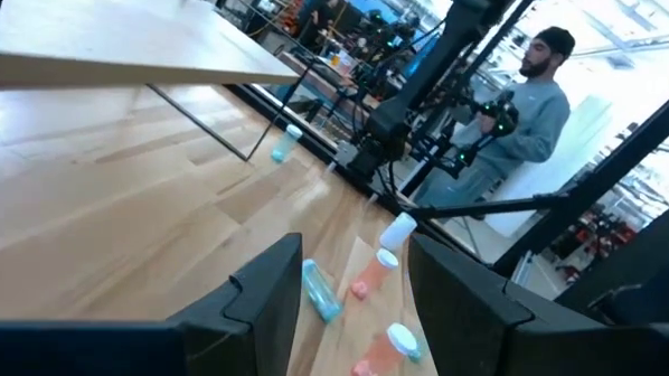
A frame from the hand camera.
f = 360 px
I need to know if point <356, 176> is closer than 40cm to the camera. No.
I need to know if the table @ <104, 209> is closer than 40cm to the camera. Yes.
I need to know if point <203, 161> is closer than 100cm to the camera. Yes.
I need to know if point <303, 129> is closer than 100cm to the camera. Yes.
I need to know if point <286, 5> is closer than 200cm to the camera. No.
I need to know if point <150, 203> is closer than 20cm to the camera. No.
